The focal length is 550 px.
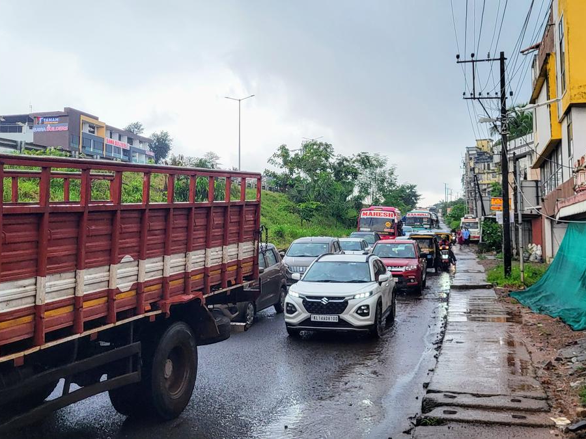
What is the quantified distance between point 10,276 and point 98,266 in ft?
3.16

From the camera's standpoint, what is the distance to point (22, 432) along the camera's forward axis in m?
5.83

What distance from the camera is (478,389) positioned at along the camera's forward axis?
727 centimetres

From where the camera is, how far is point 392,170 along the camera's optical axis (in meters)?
79.2

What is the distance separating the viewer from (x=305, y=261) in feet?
55.2

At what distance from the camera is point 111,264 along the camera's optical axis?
509 centimetres

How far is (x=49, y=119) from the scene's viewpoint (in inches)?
2818

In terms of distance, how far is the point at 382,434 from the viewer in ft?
19.2

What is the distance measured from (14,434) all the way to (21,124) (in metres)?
69.0

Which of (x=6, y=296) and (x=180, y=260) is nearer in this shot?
(x=6, y=296)

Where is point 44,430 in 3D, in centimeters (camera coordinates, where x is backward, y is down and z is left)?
(-590, 225, 264)

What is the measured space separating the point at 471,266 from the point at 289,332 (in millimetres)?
21129

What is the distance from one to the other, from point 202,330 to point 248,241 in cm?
163

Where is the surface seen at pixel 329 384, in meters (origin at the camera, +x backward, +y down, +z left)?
(-7.81, 2.36, -0.52)

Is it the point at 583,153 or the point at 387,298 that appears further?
the point at 583,153

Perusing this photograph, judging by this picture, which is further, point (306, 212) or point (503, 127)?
point (306, 212)

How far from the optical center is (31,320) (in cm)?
425

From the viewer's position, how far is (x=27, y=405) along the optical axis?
480 centimetres

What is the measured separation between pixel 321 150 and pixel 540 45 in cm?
2836

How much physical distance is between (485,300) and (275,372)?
1030 cm

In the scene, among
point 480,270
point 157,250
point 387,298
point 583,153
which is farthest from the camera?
point 480,270

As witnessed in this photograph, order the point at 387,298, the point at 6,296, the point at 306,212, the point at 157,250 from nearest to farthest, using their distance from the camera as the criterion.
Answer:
the point at 6,296
the point at 157,250
the point at 387,298
the point at 306,212

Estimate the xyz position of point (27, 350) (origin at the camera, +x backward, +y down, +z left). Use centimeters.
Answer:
(-419, 99, 200)
